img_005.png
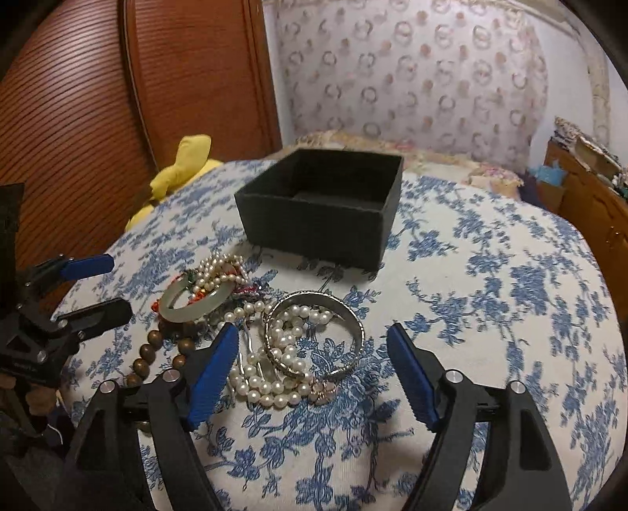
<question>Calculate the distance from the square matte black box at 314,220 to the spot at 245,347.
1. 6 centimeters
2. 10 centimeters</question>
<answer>2. 10 centimeters</answer>
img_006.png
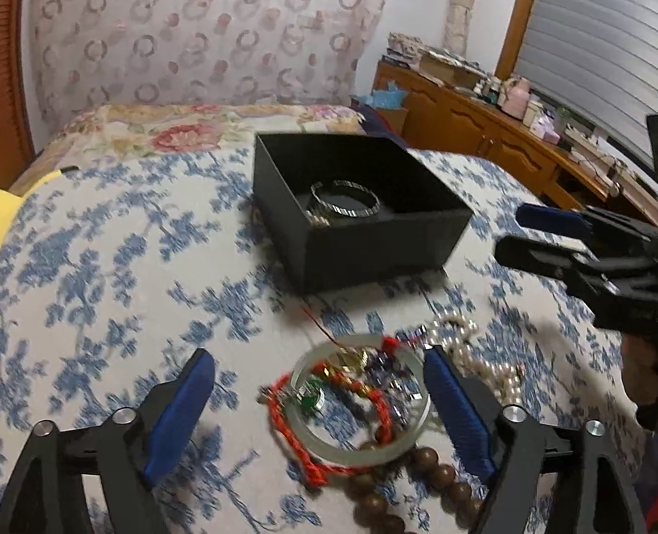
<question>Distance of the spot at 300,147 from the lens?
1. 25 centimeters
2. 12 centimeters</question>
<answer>1. 25 centimeters</answer>
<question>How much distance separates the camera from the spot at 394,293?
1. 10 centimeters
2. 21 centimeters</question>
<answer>2. 21 centimeters</answer>
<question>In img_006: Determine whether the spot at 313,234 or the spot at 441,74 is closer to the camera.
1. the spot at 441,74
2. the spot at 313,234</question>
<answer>2. the spot at 313,234</answer>
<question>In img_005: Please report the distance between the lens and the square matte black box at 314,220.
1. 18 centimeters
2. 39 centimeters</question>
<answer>1. 18 centimeters</answer>
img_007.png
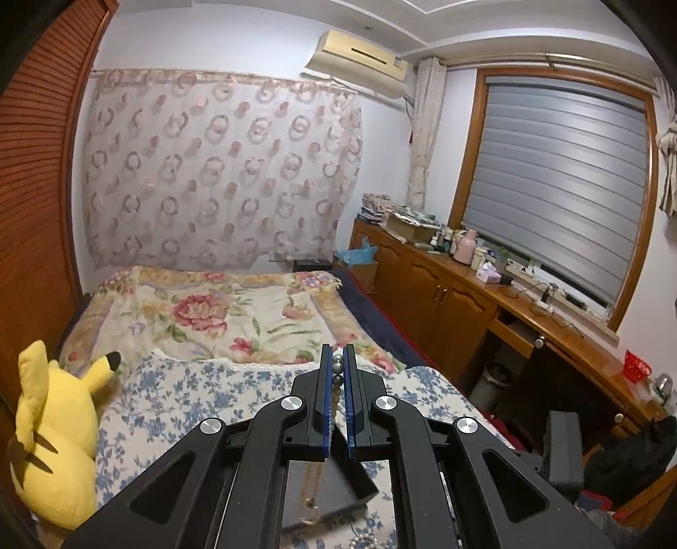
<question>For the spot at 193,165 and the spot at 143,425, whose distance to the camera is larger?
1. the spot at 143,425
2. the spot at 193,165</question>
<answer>2. the spot at 193,165</answer>
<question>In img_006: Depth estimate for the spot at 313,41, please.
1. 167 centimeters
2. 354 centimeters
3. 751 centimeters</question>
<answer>1. 167 centimeters</answer>
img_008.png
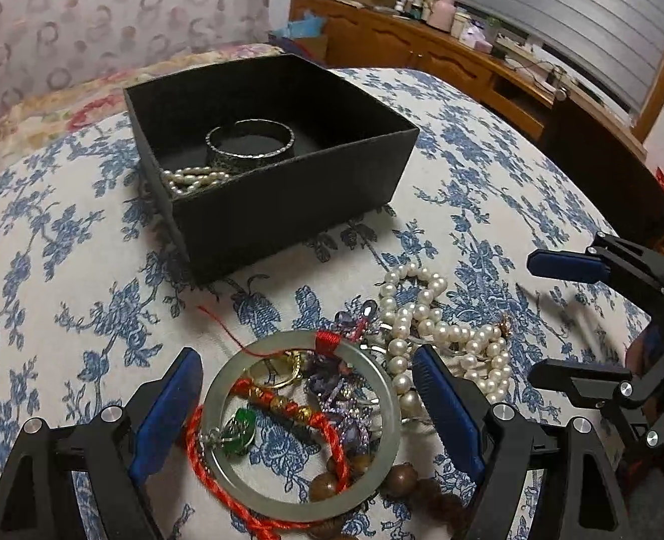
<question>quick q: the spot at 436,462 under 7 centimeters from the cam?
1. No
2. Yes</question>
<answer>1. No</answer>
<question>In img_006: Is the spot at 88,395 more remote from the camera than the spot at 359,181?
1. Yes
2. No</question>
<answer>2. No</answer>
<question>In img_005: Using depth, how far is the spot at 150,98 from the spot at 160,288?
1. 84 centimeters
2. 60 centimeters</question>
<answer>1. 84 centimeters</answer>
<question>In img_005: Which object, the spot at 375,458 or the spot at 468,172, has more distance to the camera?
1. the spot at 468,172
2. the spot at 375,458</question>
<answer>1. the spot at 468,172</answer>
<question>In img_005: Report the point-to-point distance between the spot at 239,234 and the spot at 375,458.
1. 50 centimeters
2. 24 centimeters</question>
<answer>2. 24 centimeters</answer>
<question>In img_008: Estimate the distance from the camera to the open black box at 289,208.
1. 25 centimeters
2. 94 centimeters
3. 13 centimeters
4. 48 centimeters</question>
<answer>3. 13 centimeters</answer>
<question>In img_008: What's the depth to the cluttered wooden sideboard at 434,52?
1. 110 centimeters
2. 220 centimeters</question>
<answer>1. 110 centimeters</answer>
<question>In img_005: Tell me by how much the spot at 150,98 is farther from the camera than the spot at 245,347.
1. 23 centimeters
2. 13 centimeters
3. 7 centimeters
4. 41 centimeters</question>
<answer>4. 41 centimeters</answer>
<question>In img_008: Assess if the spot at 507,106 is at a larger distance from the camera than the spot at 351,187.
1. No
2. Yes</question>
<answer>2. Yes</answer>
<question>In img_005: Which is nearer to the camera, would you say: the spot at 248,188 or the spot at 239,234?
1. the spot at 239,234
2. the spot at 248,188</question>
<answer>2. the spot at 248,188</answer>
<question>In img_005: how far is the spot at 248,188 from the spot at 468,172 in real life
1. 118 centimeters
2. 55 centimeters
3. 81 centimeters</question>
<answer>1. 118 centimeters</answer>
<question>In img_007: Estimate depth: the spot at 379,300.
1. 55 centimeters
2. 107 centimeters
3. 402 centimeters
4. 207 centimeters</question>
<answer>4. 207 centimeters</answer>
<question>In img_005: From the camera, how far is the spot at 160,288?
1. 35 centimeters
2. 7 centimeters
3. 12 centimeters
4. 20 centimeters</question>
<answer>4. 20 centimeters</answer>
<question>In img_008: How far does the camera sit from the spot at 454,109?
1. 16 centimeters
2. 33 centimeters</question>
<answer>2. 33 centimeters</answer>
